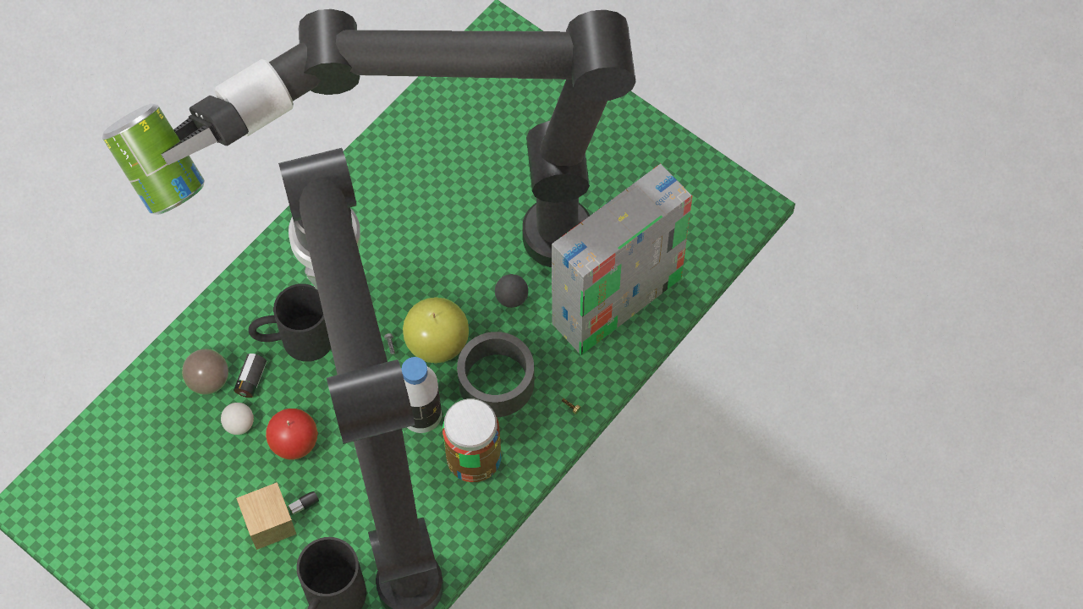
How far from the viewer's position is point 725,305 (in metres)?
3.222

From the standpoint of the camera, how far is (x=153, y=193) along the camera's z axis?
2.175 meters

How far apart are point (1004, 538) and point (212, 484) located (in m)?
1.352

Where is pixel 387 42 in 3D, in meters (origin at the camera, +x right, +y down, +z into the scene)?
(-0.177, -0.300, 2.184)

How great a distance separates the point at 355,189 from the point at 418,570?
0.596 metres

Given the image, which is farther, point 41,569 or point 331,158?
point 41,569

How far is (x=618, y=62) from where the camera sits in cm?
205.9

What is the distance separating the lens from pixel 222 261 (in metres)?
3.264

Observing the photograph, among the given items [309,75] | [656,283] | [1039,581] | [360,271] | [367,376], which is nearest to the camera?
[367,376]

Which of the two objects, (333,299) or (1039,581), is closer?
(333,299)

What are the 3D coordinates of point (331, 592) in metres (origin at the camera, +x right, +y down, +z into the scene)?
(-0.250, 0.342, 2.265)

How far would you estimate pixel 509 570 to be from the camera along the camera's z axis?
3020mm

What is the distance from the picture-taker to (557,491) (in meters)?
3.078

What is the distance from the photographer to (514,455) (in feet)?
7.690

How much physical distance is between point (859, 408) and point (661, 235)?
0.973 metres

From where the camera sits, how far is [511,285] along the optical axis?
94.43 inches

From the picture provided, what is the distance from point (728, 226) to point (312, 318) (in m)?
0.550

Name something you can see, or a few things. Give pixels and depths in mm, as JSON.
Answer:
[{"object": "mug", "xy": [297, 323], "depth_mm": 2420}, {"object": "plug", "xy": [304, 502], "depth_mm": 2304}]
